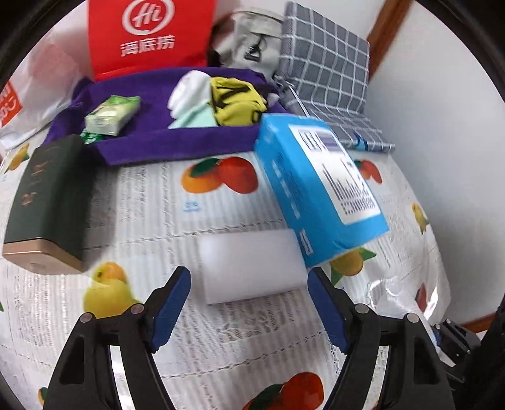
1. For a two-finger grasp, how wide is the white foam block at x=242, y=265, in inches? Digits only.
2.1
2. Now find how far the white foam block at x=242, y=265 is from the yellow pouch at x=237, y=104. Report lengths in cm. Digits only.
19.3
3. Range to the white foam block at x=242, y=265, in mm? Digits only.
143
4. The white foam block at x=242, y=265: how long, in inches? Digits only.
3.2
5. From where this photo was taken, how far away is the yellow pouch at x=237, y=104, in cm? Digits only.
21.3
